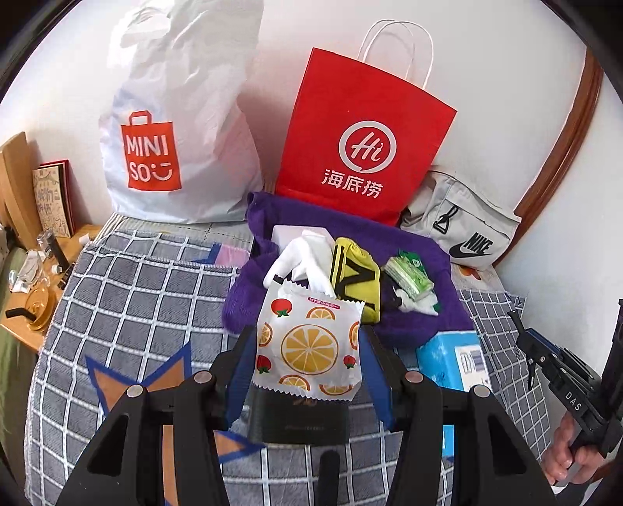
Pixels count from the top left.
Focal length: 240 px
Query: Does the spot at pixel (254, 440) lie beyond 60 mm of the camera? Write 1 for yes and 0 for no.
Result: 1
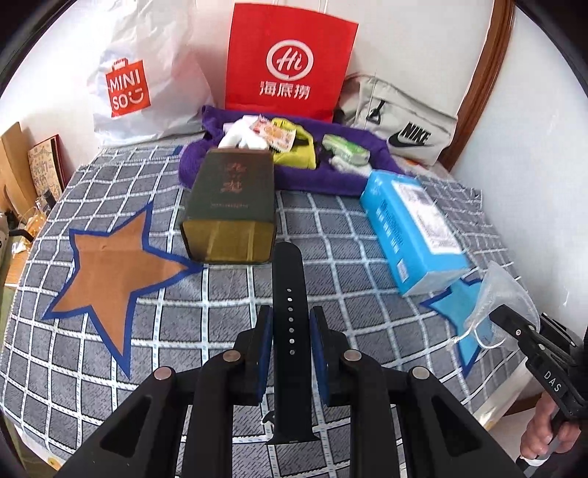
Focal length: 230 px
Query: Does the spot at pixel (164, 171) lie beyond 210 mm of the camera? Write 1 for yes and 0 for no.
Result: 1
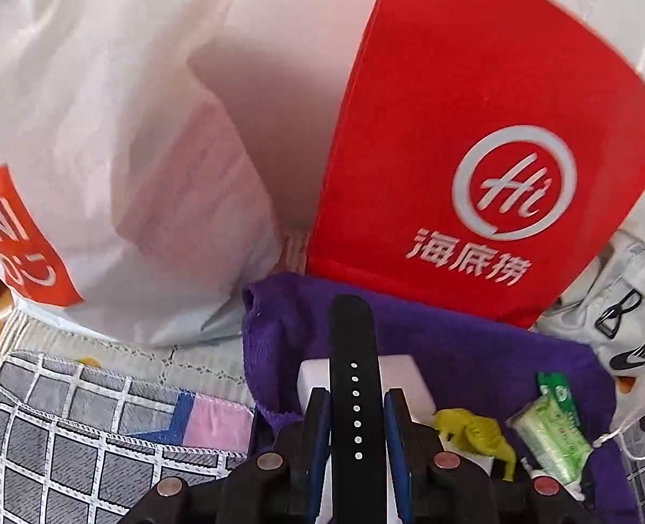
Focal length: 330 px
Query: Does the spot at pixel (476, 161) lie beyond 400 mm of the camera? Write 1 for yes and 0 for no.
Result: 0
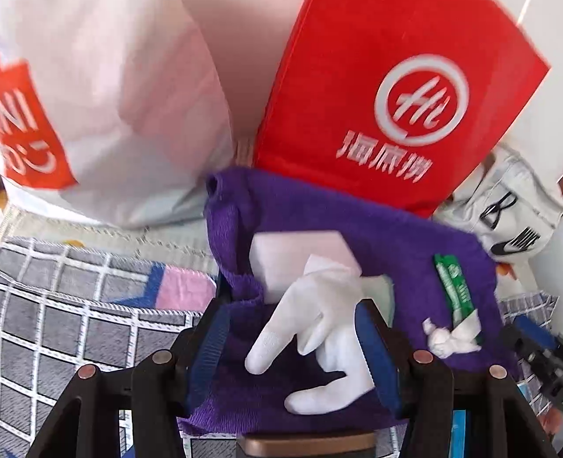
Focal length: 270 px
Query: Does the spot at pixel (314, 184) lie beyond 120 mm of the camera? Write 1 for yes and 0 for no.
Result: 1
